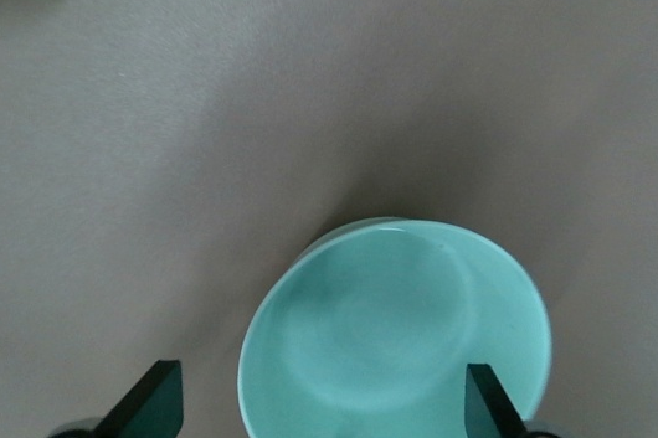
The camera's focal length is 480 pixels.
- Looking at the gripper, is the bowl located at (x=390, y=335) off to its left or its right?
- Right!
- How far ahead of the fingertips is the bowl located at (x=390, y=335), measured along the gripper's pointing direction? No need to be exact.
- The bowl located at (x=390, y=335) is 5 cm ahead.
